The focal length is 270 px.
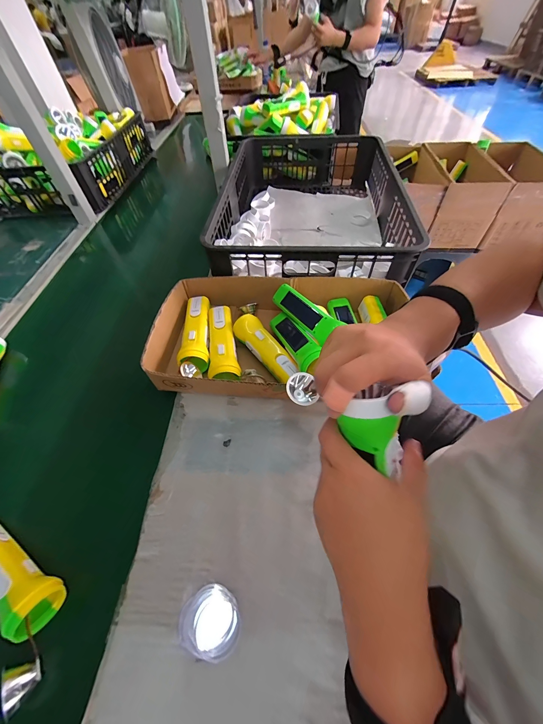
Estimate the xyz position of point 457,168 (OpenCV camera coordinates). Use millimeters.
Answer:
(764, -793, 1097)

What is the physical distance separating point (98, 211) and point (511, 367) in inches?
71.92

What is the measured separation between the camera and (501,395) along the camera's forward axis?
1177mm

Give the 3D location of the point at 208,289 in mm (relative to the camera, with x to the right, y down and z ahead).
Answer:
(-123, -141, 521)

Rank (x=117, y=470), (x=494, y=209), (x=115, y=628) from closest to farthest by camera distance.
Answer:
(x=115, y=628)
(x=117, y=470)
(x=494, y=209)

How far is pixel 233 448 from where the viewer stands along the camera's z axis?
15.29 inches

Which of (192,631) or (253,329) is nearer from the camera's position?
(192,631)

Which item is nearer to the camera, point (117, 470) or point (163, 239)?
point (117, 470)

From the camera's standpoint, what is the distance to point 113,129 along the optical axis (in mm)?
902

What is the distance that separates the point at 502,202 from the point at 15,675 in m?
1.459

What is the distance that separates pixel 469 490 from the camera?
0.263m

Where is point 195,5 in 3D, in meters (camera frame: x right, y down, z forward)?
(-0.132, -0.625, 0.468)

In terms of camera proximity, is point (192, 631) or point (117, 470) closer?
point (192, 631)

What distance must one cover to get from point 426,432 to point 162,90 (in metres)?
1.835

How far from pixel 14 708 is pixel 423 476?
423 mm

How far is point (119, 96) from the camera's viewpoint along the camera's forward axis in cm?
106.6

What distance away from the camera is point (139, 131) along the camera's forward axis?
1023mm

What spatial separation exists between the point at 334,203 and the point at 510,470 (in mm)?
797

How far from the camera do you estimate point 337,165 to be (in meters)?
0.828

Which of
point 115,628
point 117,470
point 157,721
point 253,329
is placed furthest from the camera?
point 117,470

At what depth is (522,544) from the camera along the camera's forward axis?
0.198 m

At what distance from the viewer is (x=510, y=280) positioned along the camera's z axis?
27.9 cm

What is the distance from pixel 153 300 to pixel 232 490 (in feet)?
3.103
